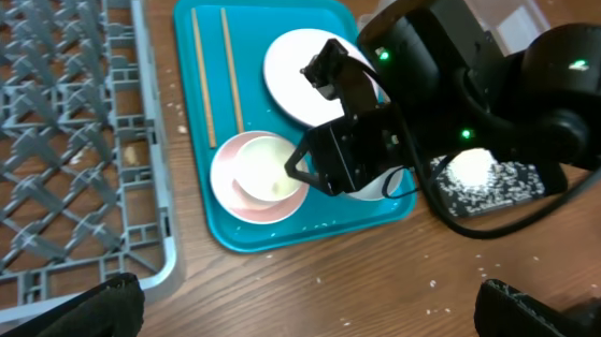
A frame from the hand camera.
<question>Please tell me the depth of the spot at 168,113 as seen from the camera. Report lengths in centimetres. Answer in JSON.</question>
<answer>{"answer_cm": 47.7}</answer>
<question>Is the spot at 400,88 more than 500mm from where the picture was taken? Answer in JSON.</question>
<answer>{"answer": false}</answer>
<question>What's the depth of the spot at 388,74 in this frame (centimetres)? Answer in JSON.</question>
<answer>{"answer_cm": 24.0}</answer>
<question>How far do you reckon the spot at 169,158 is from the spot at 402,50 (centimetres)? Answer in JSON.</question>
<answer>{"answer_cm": 33.4}</answer>
